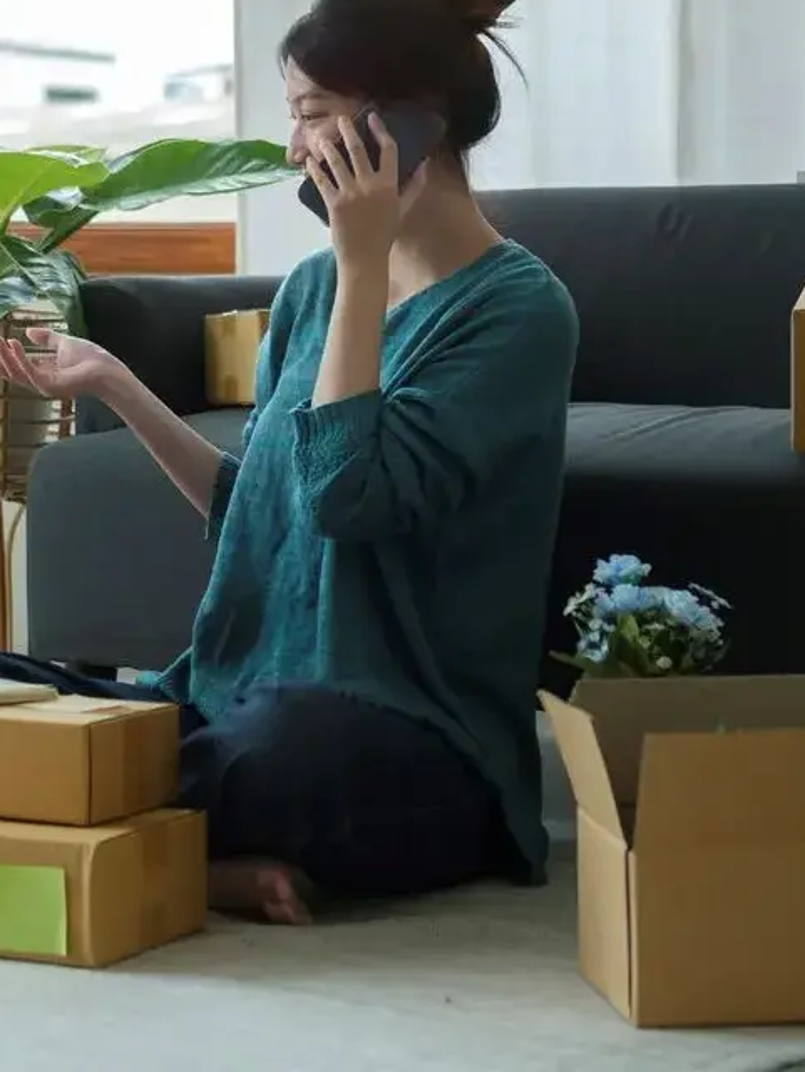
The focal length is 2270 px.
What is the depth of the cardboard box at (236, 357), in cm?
284.2
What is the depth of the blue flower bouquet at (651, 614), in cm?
188.4
